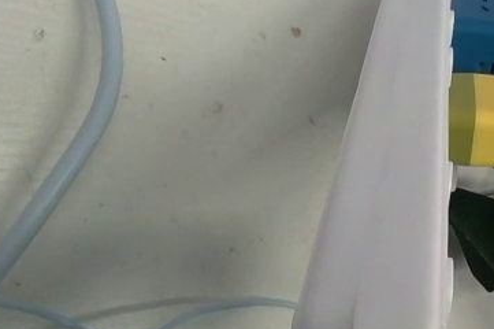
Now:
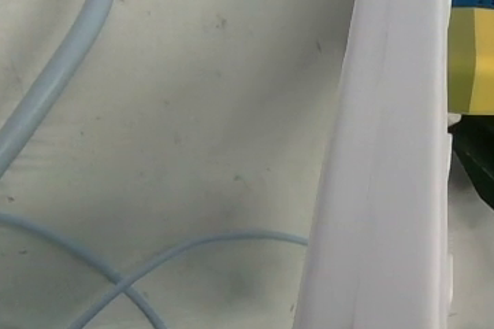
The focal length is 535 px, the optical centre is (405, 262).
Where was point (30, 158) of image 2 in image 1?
[37, 246]
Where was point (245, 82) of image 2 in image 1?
[240, 161]
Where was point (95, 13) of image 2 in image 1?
[99, 118]
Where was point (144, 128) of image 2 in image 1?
[143, 210]
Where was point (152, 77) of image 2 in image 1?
[152, 163]
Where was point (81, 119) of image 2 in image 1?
[85, 208]
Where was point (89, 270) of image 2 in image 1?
out of view
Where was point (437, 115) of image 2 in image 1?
moved
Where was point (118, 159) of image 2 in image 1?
[118, 241]
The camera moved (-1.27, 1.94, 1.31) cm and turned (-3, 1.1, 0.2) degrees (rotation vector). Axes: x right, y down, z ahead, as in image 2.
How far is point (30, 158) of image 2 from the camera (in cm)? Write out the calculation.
Match in image 1: (37, 246)
Lens distortion: too large to triangulate
Depth ≈ 17.5 cm
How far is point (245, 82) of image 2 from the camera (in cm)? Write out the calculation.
Match in image 1: (240, 161)
Lens distortion: small
Corrected for the turn = (240, 161) rotated by (3, -1.1, -0.2) degrees = (226, 132)
Shift in y = 132 − 82 = 50 px
Pixels from centre = 132 − 262 = -130 px
Depth = (focal length × move down − pixels from centre × move ahead) / shift = (535 × 1.94 − (-130) × 1.31) / 50 = (1037.9 − (-170.3)) / 50 = 1208.2 / 50 = 24.2 cm
